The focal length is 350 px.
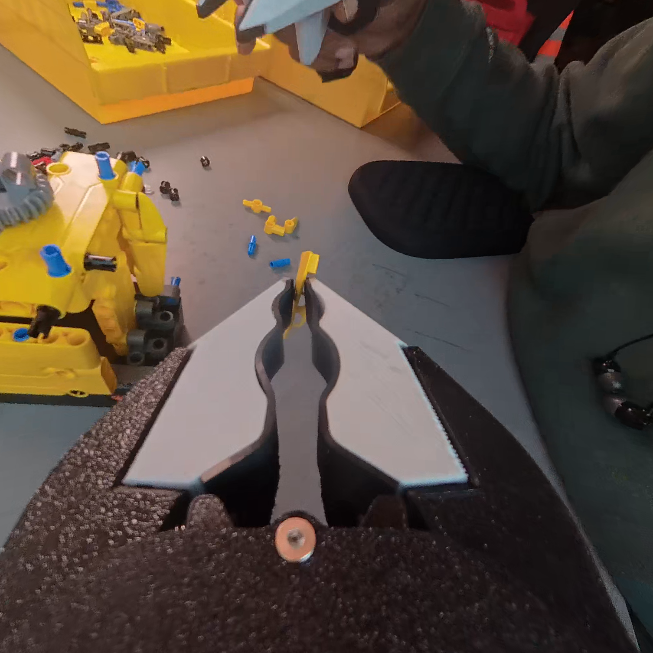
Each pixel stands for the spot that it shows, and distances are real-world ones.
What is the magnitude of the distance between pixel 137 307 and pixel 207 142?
235 millimetres

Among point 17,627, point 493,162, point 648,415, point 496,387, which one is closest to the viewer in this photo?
point 17,627

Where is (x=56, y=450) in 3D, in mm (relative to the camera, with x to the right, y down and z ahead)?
(-123, 56, 152)

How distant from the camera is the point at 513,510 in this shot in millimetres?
63

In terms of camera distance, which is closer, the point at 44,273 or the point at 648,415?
the point at 44,273

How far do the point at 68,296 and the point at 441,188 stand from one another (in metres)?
0.33

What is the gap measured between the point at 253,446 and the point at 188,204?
0.25m

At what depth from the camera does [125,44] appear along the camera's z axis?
378 millimetres

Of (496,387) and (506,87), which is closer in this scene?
(496,387)

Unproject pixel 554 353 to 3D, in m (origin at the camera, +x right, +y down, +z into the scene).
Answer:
(0.150, 0.018, 0.243)

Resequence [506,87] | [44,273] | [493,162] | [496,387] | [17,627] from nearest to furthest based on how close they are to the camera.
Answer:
[17,627], [44,273], [496,387], [506,87], [493,162]

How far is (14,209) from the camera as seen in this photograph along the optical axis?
96 mm

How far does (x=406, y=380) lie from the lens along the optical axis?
0.09m

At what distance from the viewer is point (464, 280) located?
30.3 cm

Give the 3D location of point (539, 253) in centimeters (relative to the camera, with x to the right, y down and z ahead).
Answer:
(16.6, -5.8, 28.6)

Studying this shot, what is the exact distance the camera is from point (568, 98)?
12.75 inches

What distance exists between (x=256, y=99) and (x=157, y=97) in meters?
0.13

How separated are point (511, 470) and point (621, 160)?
357 millimetres

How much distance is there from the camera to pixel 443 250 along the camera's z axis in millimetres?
303

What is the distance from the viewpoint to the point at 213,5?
0.17m

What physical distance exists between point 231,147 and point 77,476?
1.110 ft

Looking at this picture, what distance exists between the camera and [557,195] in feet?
1.18

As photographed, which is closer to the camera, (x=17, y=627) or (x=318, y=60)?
(x=17, y=627)
